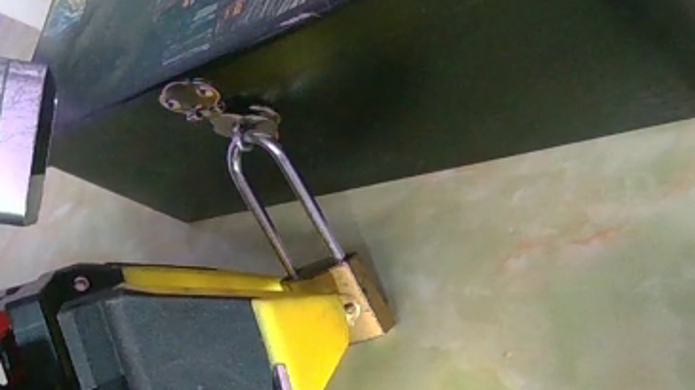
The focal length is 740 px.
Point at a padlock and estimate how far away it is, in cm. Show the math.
Location: (345, 276)
Edges: (231, 143), (372, 337)
Size in pixels = √((372 - 231)² + (337 - 143)²) = 240 px
Physical size ≈ 7.2 cm
Depth = focal length × physical size / size in pixels = 740 × 7.2 / 240 = 22.2 cm
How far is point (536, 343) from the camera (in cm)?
19.4
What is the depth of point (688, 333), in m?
0.167
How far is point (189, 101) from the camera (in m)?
0.213
